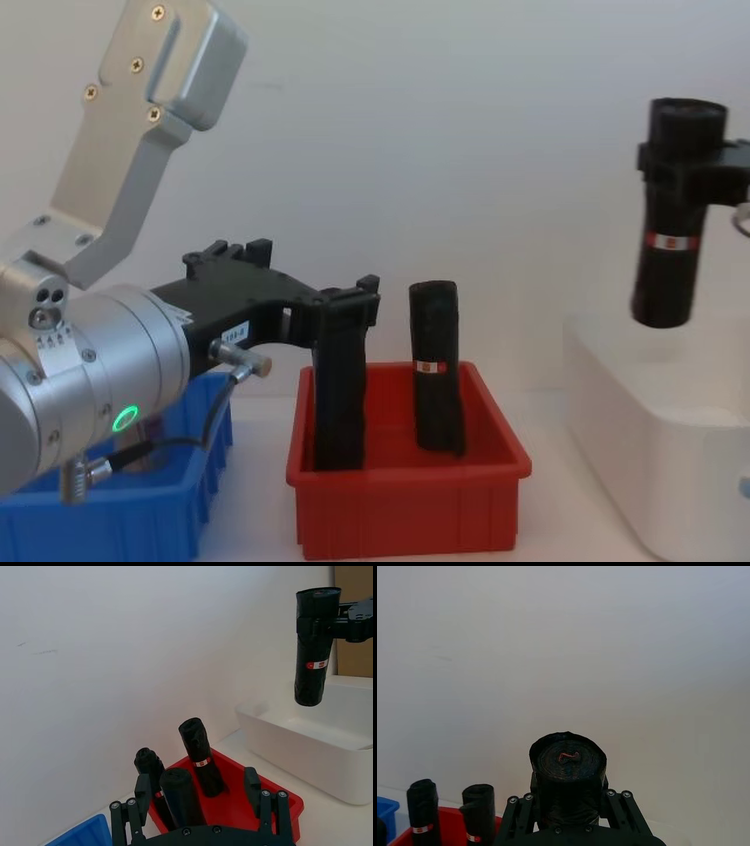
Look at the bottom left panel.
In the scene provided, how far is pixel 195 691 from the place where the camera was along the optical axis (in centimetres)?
57.6

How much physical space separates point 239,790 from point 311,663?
0.260 metres

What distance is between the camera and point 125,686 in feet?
1.609

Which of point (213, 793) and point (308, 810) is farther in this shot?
point (213, 793)

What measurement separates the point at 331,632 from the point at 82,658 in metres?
0.412

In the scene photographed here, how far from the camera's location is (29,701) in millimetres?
411

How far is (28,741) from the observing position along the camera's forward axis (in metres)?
0.421

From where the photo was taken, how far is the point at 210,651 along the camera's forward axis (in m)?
0.577

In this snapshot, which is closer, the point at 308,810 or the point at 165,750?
the point at 308,810

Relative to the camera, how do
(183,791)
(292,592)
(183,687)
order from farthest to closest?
(292,592) > (183,687) > (183,791)

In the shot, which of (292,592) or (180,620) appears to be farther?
(292,592)

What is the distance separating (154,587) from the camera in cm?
48.4

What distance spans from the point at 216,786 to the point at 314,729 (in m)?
0.294

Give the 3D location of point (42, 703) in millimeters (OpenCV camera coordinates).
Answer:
(-269, 1, 422)

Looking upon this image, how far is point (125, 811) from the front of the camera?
15.1cm

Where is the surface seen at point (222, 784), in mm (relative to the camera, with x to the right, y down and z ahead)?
(69, 159, 447)

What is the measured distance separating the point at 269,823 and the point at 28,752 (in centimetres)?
45.0

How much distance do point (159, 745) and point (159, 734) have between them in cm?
2.8

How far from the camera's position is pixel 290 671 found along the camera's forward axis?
73.8cm

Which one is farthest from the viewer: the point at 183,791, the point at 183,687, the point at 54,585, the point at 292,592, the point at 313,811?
the point at 292,592

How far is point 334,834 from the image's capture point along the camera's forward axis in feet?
1.071

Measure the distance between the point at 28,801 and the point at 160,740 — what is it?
0.288 m

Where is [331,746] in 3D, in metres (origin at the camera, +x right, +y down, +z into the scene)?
(0.207, 0.064, 0.327)
